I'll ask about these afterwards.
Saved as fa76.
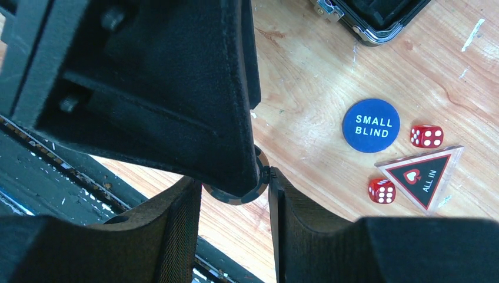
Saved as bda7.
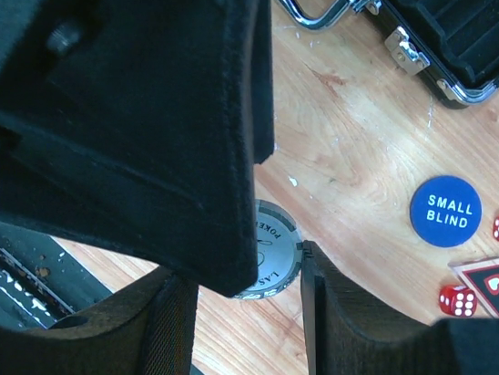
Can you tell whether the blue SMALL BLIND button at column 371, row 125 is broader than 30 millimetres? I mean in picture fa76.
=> Yes.
